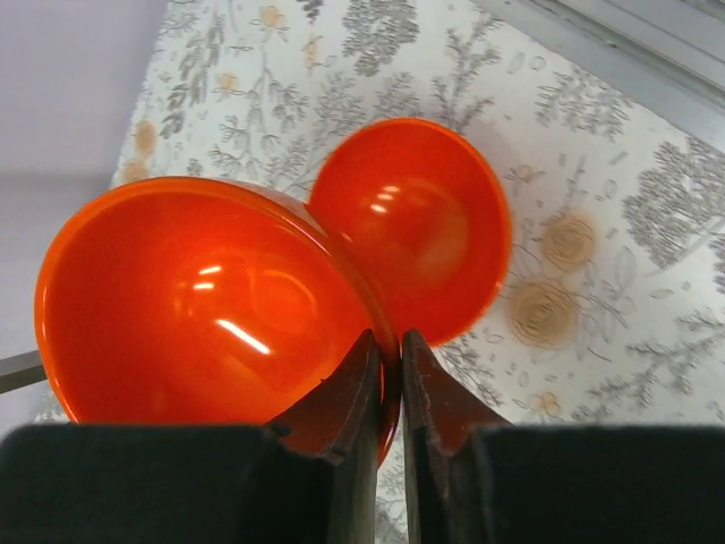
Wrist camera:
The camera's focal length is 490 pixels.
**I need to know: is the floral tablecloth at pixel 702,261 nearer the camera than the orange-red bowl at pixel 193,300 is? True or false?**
false

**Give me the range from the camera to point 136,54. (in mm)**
Roughly 407 mm from the viewpoint.

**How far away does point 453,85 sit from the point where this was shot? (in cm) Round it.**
Roughly 27 cm from the viewpoint.

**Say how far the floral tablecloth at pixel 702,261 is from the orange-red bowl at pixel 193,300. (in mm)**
approx 222 mm

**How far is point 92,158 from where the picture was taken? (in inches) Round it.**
17 in, roughly.

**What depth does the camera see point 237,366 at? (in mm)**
Close to 180 mm.

